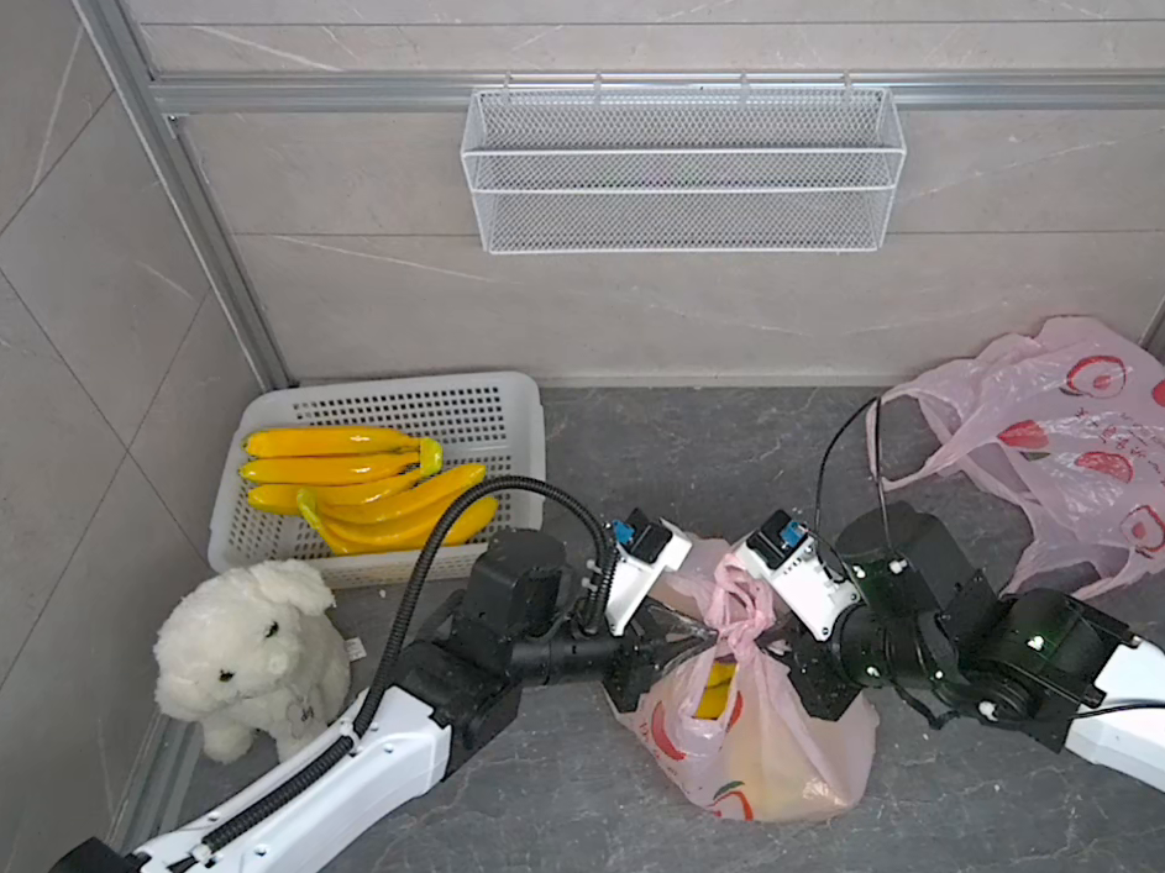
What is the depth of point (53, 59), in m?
0.841
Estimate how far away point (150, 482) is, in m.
0.977
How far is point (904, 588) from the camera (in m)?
0.562
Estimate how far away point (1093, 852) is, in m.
0.847
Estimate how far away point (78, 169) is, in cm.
85.4
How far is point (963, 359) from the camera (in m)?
1.197
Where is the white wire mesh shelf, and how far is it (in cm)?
(567, 190), 101.2 cm
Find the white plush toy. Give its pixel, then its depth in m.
(251, 655), 0.777 m
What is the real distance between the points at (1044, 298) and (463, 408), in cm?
75.8
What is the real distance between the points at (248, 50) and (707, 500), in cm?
69.6
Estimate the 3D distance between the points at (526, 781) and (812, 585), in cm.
41.1
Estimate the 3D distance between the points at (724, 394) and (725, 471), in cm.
13.7
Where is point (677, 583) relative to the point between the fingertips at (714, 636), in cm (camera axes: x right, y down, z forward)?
-3.1, -3.9, 4.1
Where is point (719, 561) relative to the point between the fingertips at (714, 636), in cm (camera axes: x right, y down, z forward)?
0.0, -7.2, -7.5
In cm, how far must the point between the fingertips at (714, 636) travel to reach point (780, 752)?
11.5
